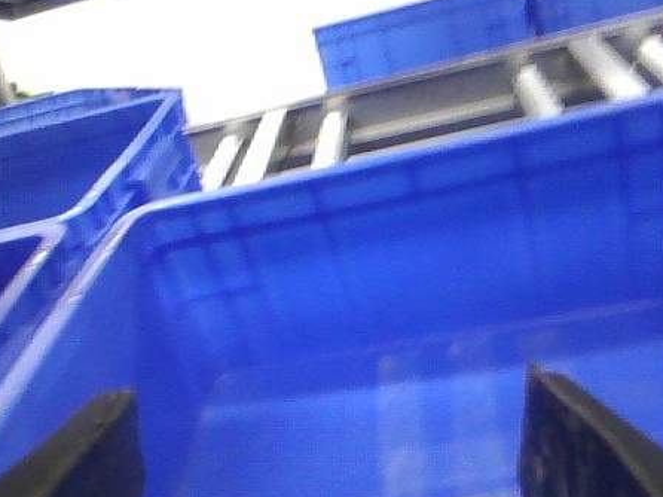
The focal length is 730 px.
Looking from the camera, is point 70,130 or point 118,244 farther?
point 70,130

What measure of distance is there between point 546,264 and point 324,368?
7.32 inches

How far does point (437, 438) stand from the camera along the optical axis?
1.608 ft

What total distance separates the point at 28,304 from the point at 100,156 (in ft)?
1.41

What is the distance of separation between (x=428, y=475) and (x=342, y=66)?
119.2cm

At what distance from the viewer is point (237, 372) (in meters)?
0.60

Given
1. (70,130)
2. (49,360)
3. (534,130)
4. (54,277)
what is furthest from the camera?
(70,130)

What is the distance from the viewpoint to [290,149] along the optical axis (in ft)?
3.87

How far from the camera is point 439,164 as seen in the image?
496 millimetres

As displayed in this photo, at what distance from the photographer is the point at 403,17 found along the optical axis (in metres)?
1.48

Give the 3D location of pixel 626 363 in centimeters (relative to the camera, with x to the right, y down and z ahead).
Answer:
(19.7, 7.7, 50.0)

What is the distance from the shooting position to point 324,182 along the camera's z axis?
0.51 meters

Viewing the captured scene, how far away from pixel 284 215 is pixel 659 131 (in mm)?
254

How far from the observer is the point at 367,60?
1.52 metres

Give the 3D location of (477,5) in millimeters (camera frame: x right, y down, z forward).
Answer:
(290, -482, 1456)

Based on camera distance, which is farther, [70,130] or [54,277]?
[70,130]

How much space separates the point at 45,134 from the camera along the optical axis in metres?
0.87

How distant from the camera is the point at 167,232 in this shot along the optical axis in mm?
541

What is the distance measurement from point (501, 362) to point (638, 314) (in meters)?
0.10

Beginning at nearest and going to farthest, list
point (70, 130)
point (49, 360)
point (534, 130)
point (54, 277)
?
point (49, 360)
point (534, 130)
point (54, 277)
point (70, 130)

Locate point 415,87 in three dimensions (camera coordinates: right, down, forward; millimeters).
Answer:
(133, -256, 1160)

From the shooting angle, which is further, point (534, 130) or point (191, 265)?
point (191, 265)

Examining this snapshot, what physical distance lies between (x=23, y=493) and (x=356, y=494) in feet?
1.34
